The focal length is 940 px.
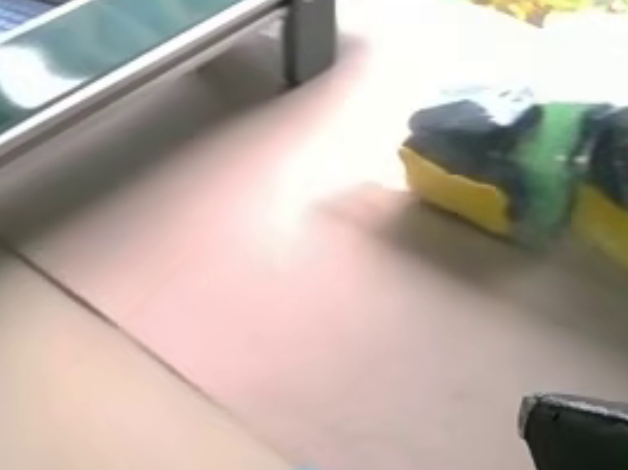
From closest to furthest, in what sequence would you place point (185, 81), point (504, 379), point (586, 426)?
point (586, 426)
point (504, 379)
point (185, 81)

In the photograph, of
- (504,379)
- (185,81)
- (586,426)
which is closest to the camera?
(586,426)

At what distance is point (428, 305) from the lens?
439 millimetres

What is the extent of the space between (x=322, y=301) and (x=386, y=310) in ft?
0.100

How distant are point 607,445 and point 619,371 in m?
0.325

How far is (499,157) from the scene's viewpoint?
44.8cm

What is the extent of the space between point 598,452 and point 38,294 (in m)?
0.408

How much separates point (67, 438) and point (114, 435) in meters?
0.021

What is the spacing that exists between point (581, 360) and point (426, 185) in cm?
12.2

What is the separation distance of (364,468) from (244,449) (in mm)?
49

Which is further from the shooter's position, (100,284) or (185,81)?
(185,81)

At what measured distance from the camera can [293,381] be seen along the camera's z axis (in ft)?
1.326

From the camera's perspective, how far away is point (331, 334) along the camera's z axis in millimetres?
428

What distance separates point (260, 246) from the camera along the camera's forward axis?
0.483 metres

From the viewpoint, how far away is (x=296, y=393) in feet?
1.308

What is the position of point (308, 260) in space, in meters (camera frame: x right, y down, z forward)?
(-0.004, 0.014, 0.472)

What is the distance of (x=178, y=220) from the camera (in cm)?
50.7

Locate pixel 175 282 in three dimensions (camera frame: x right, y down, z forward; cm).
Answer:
(-6.9, 2.4, 46.5)

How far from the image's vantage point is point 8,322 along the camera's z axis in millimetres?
444

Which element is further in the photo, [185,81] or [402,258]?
[185,81]

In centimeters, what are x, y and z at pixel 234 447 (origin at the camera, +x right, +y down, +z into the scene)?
(-3.2, 8.7, 37.5)

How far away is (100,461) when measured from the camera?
371mm
